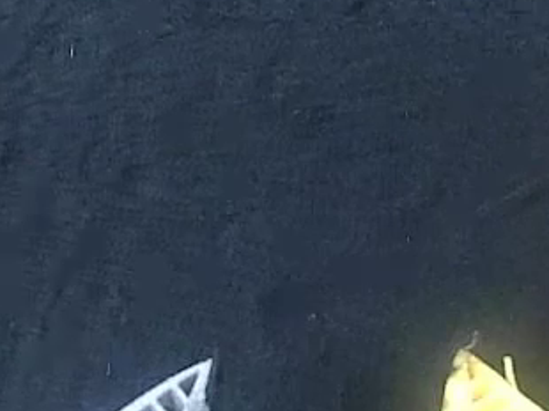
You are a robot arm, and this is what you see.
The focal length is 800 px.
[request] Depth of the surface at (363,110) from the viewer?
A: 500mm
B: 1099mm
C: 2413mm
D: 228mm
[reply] D
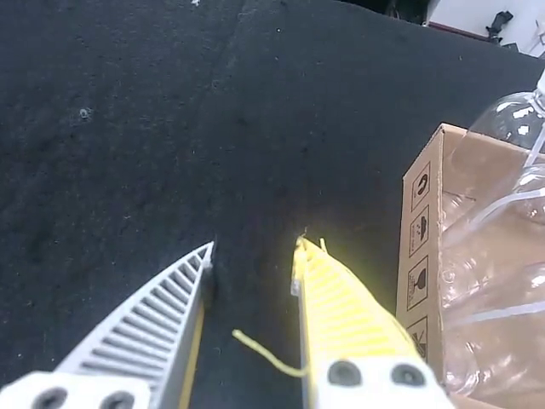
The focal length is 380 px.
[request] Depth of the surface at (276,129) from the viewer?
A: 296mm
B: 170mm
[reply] A
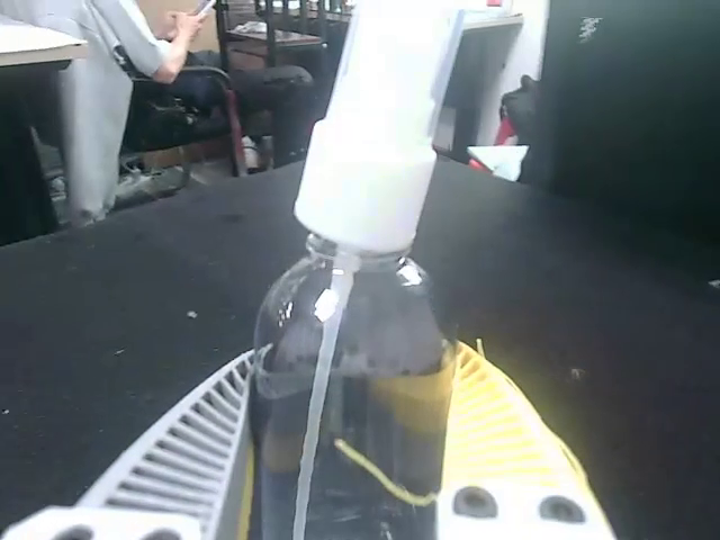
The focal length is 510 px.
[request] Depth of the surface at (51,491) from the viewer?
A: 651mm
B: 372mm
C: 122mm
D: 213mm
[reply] D
